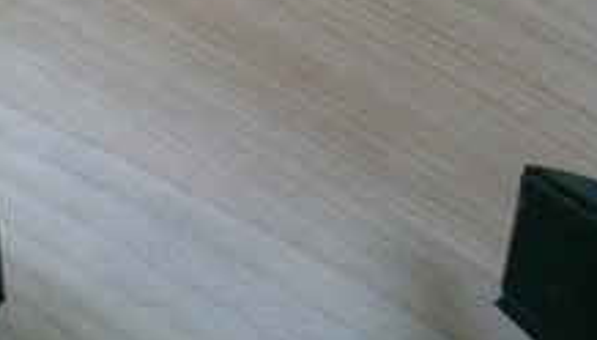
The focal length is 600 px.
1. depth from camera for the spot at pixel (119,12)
The photo places the spot at pixel (119,12) at a depth of 0.137 m.
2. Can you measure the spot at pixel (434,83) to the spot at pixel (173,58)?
The distance separating the spot at pixel (434,83) and the spot at pixel (173,58) is roughly 0.059 m.
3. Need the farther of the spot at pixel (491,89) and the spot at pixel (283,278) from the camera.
Between the spot at pixel (283,278) and the spot at pixel (491,89), the one that lies farther from the camera is the spot at pixel (491,89).
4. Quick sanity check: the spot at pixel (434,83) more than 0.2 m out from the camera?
No
